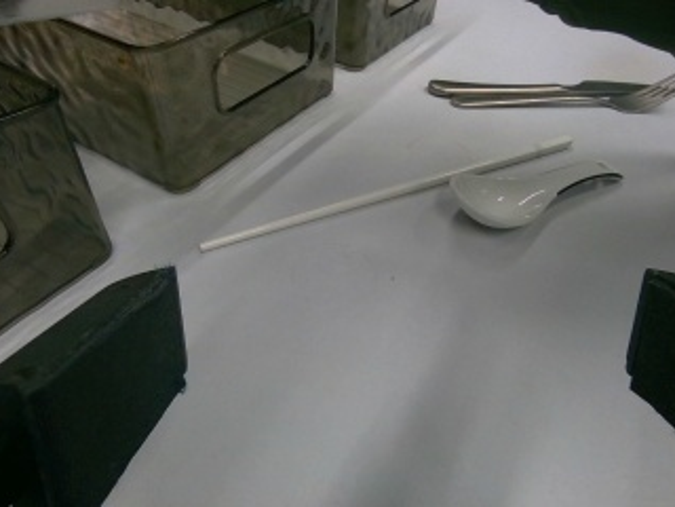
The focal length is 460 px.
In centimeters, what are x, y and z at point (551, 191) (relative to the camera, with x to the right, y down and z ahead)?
(12.1, -3.5, 25.1)

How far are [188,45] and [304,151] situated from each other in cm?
9.3

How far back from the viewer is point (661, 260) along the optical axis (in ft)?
0.763

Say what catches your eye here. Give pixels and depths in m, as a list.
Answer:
- white ceramic spoon [526,195]: 0.245 m

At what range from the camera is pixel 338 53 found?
352 millimetres

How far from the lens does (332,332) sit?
0.193 metres

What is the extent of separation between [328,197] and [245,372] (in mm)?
110

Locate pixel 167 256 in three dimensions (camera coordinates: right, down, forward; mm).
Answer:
(-78, 1, 216)

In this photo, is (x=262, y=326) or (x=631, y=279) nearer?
(x=262, y=326)

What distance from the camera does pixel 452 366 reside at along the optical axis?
0.605 ft

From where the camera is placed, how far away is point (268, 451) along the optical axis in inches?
6.27

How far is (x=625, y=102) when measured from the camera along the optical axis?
1.151 feet

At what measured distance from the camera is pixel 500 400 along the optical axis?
175 mm

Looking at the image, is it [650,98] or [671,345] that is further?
[650,98]

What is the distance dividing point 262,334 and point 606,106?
0.324 meters

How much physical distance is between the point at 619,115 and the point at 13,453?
402 millimetres

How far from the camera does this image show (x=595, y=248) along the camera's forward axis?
236 mm

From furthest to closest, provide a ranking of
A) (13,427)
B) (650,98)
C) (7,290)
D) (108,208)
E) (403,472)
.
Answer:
1. (650,98)
2. (108,208)
3. (7,290)
4. (403,472)
5. (13,427)
